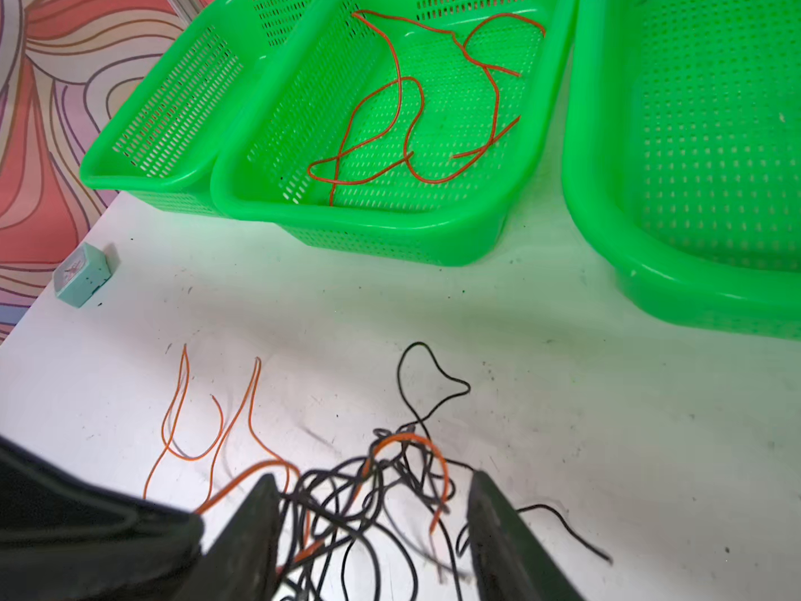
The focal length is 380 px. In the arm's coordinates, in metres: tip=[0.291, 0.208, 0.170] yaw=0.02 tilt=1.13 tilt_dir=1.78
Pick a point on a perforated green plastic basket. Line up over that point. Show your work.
Perforated green plastic basket: at (747, 177)
Going straight down, the gripper lands at: (471, 533)
Offset right in the picture: about 0.205 m
Offset up in the picture: about 0.170 m
Picture right, in the arm's axes = (cos(yaw), sin(yaw)) = (cos(0.02), sin(0.02)) = (1.000, 0.020)
Picture up, in the arm's axes = (-sin(yaw), cos(yaw)) = (-0.020, 1.000)
Move = offset right * picture right + offset up * picture up = 0.205 * (1.000, 0.020) + 0.170 * (-0.020, 1.000) = (0.202, 0.174) m
Goal = tip + move = (0.291, 0.208) + (0.202, 0.174) = (0.493, 0.382) m
Length of the move = sqrt(0.202^2 + 0.174^2) = 0.267 m
Lined up before the move (within 0.02 m)? 0.267 >= 0.02, so no
